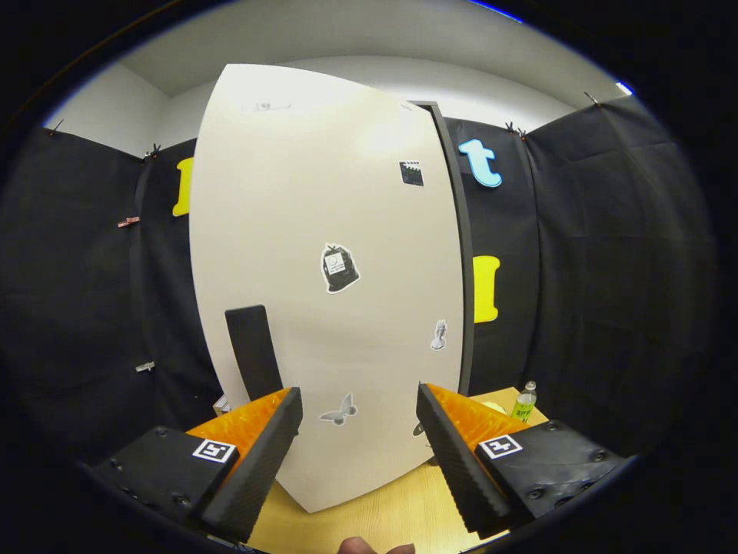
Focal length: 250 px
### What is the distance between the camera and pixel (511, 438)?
Approximately 6.3 cm

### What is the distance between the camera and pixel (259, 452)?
Approximately 6.6 cm

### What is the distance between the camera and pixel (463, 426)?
Approximately 8.7 cm

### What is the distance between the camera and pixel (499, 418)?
Approximately 8.7 cm

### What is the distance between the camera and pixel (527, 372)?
Approximately 92.1 cm

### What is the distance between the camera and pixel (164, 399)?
Approximately 63.4 cm

